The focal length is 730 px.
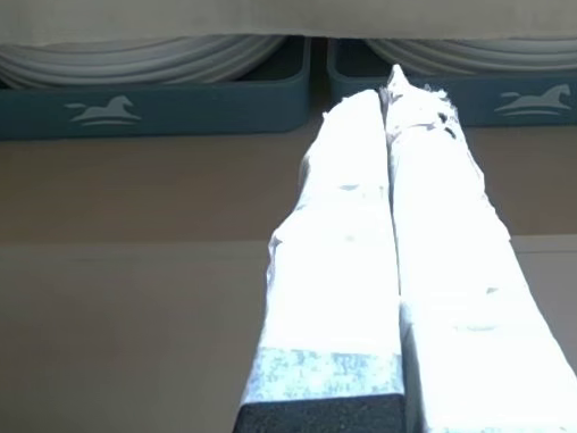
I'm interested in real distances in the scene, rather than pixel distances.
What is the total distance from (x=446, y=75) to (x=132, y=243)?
202mm

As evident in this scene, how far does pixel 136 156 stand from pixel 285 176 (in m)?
0.094

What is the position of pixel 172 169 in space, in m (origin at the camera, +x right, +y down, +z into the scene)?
(-0.070, -0.029, 0.436)

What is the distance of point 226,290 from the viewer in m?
0.421

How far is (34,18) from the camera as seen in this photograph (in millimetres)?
397

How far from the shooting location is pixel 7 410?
1.815 ft

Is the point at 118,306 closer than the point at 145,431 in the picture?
Yes

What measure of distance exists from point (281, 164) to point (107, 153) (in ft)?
0.358

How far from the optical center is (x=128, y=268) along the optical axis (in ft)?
1.361

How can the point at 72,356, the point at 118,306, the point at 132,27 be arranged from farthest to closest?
the point at 72,356 → the point at 118,306 → the point at 132,27

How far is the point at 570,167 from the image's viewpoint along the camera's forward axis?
40.4cm

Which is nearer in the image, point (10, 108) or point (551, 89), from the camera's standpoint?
point (551, 89)

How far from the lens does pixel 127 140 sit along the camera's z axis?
457 mm

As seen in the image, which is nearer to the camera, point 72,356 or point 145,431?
point 72,356

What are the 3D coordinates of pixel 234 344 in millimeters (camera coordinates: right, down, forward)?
(-33, 78, 460)

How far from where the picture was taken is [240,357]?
47.0 cm

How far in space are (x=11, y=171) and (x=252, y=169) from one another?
0.149 meters

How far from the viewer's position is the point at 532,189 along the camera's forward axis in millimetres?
398

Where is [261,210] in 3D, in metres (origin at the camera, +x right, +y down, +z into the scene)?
(-0.015, -0.004, 0.411)

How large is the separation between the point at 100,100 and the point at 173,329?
145 millimetres

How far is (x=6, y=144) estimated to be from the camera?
18.32 inches

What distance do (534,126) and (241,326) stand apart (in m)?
0.214

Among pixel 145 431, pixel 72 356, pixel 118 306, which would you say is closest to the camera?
pixel 118 306
